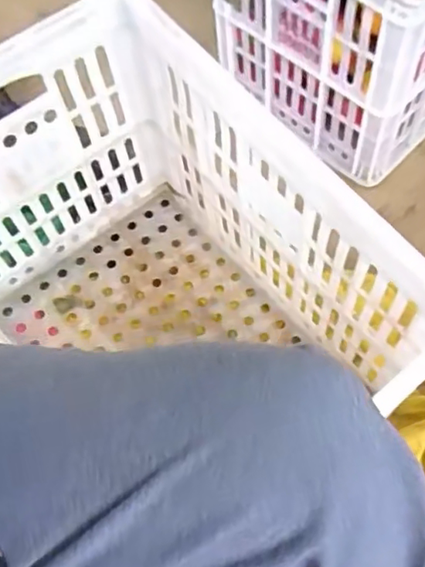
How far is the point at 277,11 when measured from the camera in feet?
2.874

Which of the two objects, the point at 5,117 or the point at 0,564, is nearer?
the point at 0,564

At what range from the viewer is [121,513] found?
270 mm

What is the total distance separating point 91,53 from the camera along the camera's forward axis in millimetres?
683

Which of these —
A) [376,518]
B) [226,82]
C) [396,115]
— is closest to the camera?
[376,518]

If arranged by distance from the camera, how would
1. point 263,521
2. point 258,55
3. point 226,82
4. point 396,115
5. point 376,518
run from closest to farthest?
point 263,521 < point 376,518 < point 226,82 < point 396,115 < point 258,55

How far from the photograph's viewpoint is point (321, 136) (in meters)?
0.949

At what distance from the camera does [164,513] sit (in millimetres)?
265

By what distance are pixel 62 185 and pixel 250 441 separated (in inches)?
23.03

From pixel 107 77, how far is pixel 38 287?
0.293m

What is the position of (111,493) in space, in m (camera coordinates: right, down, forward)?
(-0.051, 0.105, 0.272)

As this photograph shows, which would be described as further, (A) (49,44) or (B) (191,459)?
(A) (49,44)

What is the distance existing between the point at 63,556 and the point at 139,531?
5.2cm

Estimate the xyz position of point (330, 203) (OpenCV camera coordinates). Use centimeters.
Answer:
(11.3, -7.2, 54.2)

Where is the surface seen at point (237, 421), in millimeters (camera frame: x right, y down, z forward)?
(12, 65, 256)

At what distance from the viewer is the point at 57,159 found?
73.7 centimetres

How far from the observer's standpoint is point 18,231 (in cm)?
76.9

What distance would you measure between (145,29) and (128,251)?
0.297 meters

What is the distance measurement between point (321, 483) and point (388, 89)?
67.6 centimetres

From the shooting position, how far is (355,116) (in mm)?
866

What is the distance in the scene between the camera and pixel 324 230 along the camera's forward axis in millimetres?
564

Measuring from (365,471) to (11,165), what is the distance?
56.4cm

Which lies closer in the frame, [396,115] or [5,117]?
[5,117]
